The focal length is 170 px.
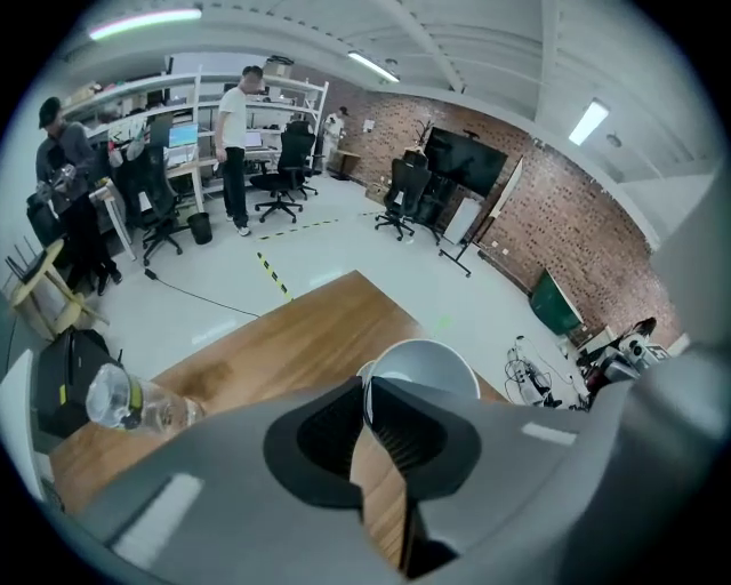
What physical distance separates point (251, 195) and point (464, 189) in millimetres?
3650

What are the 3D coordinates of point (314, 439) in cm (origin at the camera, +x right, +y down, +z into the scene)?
(-2.1, 6.1, 5.7)

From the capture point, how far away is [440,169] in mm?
2304

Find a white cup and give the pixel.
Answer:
(425, 363)

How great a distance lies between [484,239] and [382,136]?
3.250m

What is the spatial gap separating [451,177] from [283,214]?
101.23 inches

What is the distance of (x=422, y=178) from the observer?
180.2cm

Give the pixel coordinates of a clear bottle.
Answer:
(127, 400)

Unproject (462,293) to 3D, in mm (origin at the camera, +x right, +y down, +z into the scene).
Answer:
(1193, 16, 1948)

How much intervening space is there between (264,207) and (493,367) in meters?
3.303

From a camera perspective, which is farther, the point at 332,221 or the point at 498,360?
the point at 332,221

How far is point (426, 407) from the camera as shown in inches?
2.56

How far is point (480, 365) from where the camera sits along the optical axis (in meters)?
1.292

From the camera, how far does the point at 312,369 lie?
0.287 m

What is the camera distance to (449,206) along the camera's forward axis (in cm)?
292.6

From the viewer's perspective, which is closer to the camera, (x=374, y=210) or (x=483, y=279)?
(x=483, y=279)

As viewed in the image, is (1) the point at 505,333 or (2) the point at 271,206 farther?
(2) the point at 271,206

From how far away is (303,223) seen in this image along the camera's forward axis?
202.5 centimetres

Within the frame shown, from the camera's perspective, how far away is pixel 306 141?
1.560 meters
